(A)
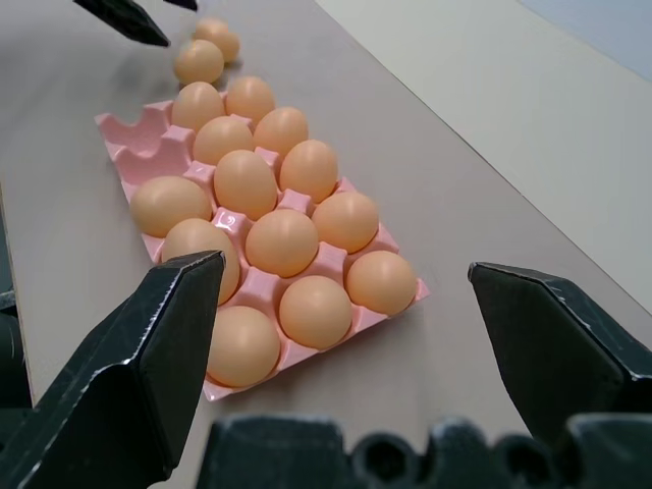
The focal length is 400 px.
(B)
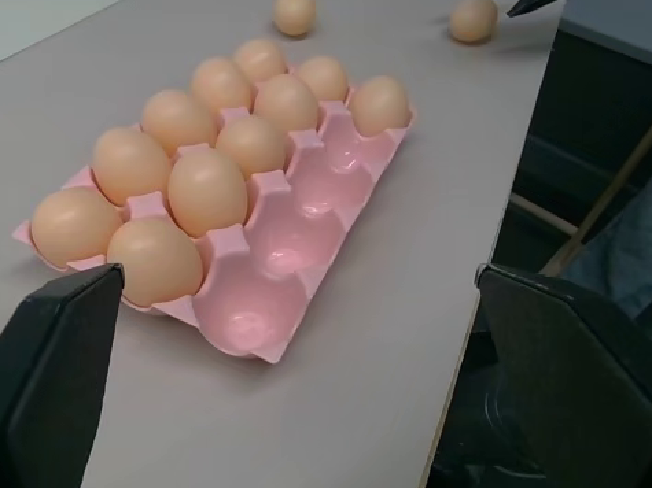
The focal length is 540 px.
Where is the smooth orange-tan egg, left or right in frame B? left
